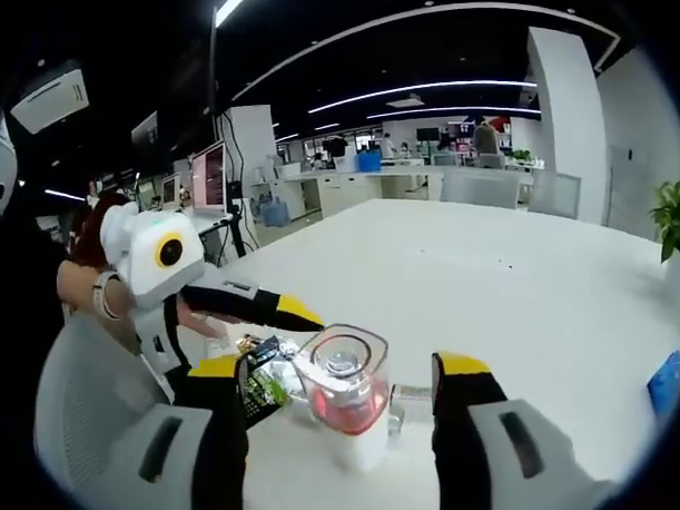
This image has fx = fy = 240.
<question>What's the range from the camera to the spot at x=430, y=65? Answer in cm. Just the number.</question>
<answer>274.0</answer>
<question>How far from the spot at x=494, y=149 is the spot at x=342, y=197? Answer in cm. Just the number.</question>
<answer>257.4</answer>
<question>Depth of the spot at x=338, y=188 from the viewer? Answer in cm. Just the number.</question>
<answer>292.1</answer>
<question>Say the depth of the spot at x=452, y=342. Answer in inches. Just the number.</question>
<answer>11.1</answer>
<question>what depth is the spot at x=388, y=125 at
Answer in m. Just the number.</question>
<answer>5.131</answer>
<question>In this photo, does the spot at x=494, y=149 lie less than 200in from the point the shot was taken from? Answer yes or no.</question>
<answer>Yes</answer>
